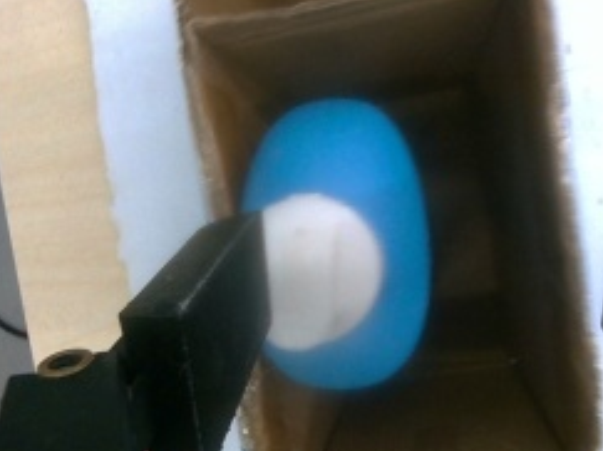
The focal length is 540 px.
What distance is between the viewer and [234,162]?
17.2cm

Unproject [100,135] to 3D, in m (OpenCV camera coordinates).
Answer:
(-0.124, -0.057, 0.362)

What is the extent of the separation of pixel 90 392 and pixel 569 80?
29.5cm

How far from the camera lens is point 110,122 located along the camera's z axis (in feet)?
1.15

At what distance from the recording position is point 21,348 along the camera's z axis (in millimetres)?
1127

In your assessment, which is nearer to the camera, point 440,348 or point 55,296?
point 440,348

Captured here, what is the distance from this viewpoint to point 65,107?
1.207 ft

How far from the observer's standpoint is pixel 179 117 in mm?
337

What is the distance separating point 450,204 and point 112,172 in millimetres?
205

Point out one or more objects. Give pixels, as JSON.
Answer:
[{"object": "blue bottle", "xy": [341, 258]}]

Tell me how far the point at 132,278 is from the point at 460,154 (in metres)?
0.21

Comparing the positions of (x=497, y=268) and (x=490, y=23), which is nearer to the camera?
(x=490, y=23)

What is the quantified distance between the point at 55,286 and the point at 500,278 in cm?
27.8

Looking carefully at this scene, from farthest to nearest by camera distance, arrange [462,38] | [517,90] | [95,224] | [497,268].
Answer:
[95,224] → [497,268] → [462,38] → [517,90]

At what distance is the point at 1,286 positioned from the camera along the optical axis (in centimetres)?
113.4

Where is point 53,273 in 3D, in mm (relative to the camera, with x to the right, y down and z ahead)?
(-156, 31, 372)

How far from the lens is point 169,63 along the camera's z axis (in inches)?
13.31

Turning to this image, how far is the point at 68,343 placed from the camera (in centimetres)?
37.1
